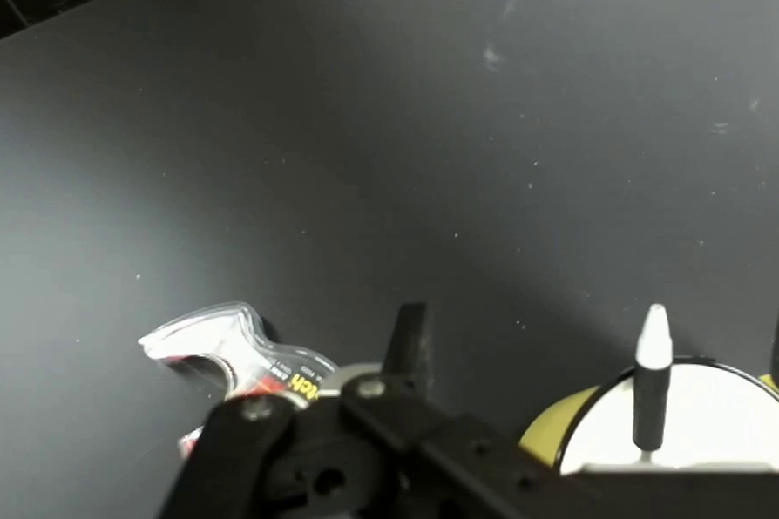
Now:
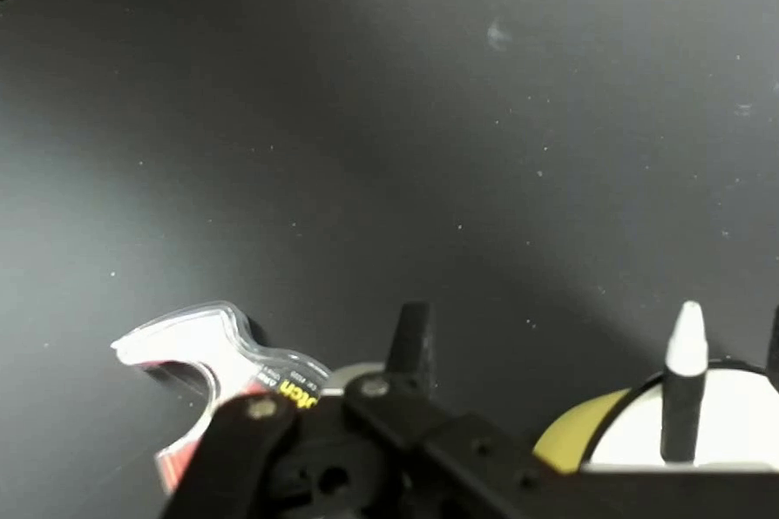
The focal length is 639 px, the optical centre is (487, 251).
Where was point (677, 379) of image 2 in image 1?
[645, 372]
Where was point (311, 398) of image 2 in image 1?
[320, 390]
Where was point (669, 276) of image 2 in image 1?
[649, 282]
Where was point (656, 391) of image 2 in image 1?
[628, 384]
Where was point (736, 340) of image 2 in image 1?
[711, 340]
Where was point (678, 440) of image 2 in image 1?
[647, 426]
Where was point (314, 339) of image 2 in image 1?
[320, 337]
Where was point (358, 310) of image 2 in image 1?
[362, 311]
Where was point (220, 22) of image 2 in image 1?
[236, 44]
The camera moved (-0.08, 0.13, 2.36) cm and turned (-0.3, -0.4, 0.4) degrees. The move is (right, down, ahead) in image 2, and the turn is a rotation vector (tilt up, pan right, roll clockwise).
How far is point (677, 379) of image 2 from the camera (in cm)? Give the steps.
In image 1: (645, 372)
Lens distortion: small
Without the rotation = (645, 372) rotated by (0.3, 0.4, -0.4) degrees = (650, 368)
Shift in x = 650 − 677 = -27 px
Pixels from centre = 650 − 487 = 163 px
Depth = (focal length × move right − pixels from centre × move ahead) / shift = (639 × (-0.08) − 163 × 2.36) / (-27) = (-51.12 − 384.68) / (-27) = -435.8 / (-27) = 16.1 cm
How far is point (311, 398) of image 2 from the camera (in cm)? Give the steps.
In image 1: (320, 390)
Lens distortion: small
Without the rotation = (320, 390) rotated by (0.3, 0.4, -0.4) degrees = (326, 387)
Shift in x = 326 − 311 = 15 px
Pixels from centre = 326 − 487 = -161 px
Depth = (focal length × move right − pixels from centre × move ahead) / shift = (639 × (-0.08) − (-161) × 2.36) / 15 = (-51.12 − (-379.96)) / 15 = 328.84 / 15 = 21.9 cm
